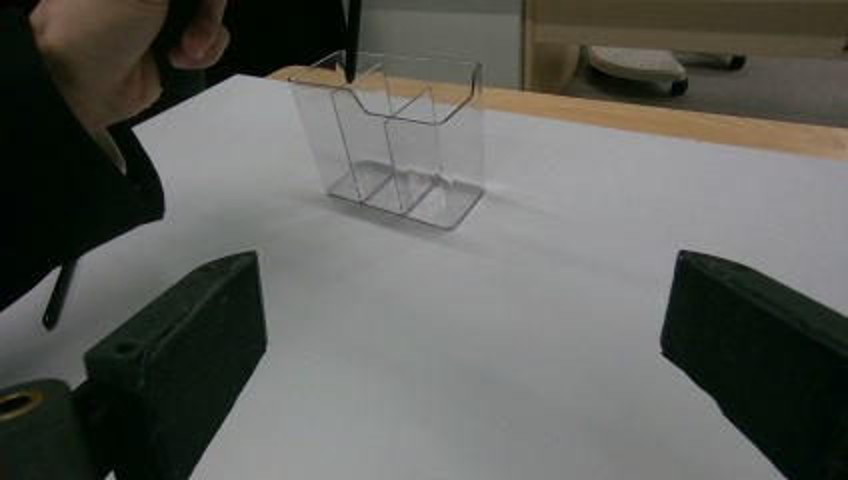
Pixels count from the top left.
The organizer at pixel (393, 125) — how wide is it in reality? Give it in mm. 131 mm.
